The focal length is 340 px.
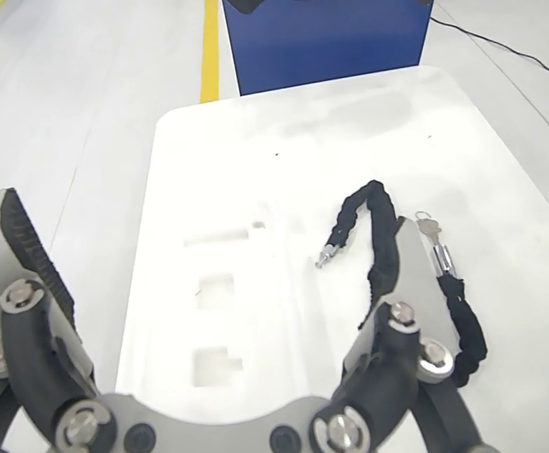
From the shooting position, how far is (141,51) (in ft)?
6.776

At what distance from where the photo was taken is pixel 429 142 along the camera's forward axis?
1.975 feet

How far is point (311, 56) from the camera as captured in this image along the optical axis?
734 millimetres

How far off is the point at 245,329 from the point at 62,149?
1.667m

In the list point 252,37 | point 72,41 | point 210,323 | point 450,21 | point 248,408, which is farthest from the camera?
point 72,41

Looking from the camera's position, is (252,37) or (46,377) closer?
(46,377)

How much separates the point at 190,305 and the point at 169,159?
319mm

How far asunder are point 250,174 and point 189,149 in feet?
0.471

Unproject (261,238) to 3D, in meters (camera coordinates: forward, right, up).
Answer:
(0.479, -0.018, -0.017)

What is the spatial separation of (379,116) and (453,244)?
277 mm

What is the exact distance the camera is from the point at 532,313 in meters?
0.433

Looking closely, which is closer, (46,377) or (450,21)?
(46,377)

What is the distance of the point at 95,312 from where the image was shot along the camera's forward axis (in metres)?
1.104

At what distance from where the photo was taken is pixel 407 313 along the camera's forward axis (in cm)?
9.0

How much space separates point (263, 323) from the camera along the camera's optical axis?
1.348 feet

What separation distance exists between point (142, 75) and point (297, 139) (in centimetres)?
169.0

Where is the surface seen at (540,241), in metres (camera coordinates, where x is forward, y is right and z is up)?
(0.484, 0.339, -0.018)

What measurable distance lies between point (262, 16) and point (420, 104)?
1.144 feet

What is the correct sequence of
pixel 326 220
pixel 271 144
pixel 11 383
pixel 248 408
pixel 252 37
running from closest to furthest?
pixel 11 383 → pixel 248 408 → pixel 326 220 → pixel 271 144 → pixel 252 37

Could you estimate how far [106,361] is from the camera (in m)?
1.011

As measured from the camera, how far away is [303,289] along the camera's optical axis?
467 mm

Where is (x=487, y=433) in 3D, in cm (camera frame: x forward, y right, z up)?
(36.6, 20.6, -20.0)

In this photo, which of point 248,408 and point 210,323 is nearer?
point 248,408
